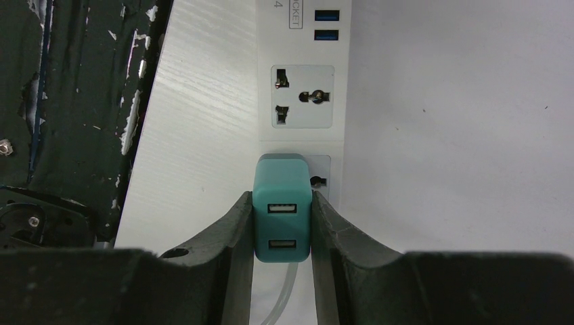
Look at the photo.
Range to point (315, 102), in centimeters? Looks like 15.9 cm.
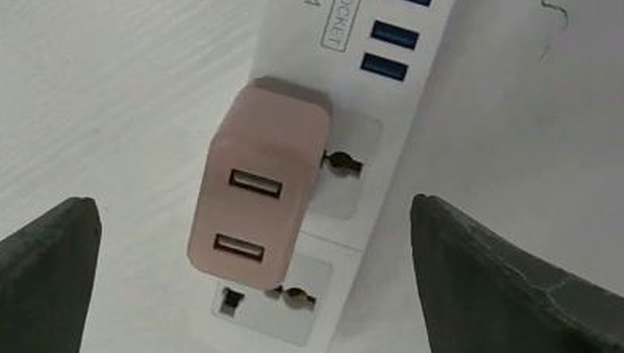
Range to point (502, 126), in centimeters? Looks like 22.4 cm.
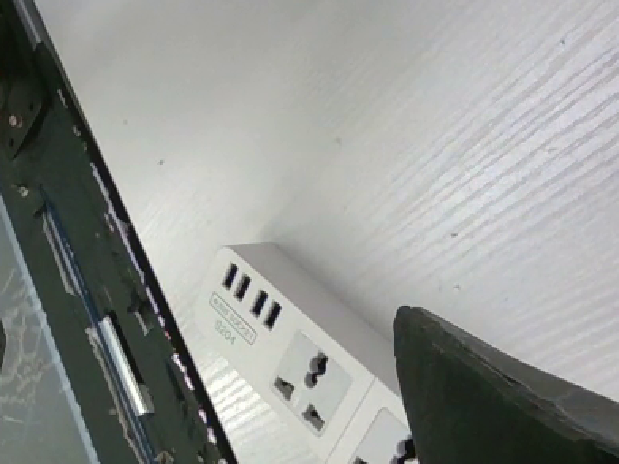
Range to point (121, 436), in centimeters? Looks like 42.5 cm.
